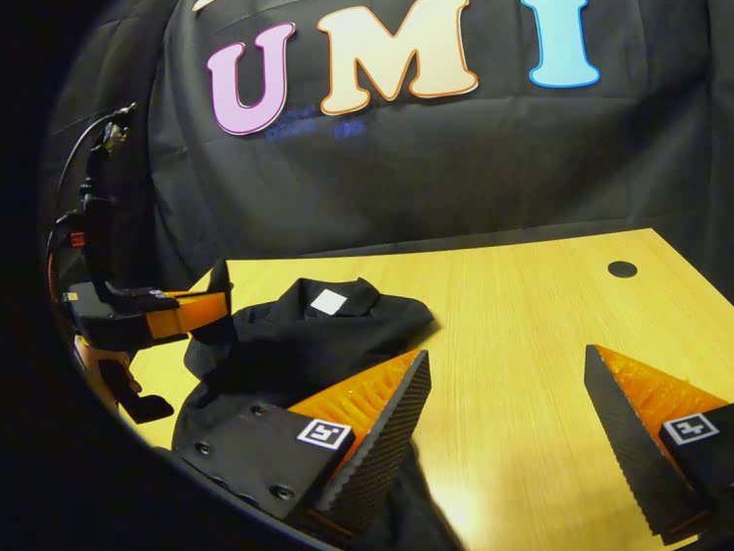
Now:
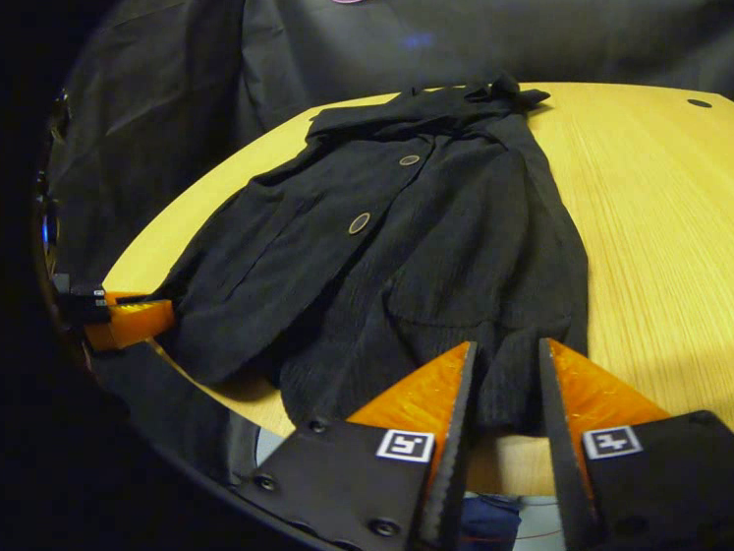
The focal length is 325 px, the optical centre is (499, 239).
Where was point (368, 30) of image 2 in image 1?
[261, 175]
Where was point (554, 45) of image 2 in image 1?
[457, 190]
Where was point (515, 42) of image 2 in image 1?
[412, 190]
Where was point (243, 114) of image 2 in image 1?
[165, 254]
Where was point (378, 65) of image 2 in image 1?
[276, 220]
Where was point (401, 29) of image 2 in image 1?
[292, 174]
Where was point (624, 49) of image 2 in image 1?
[540, 183]
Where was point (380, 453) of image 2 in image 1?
on the gripper
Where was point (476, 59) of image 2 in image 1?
[372, 212]
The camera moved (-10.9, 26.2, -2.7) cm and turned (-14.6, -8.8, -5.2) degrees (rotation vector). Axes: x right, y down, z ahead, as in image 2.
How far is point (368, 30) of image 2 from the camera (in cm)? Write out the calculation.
In image 1: (261, 175)
Lens distortion: too large to triangulate
Depth ≈ 66.5 cm
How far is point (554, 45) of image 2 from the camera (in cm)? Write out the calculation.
In image 1: (457, 190)
Lens distortion: too large to triangulate
Depth ≈ 69.7 cm
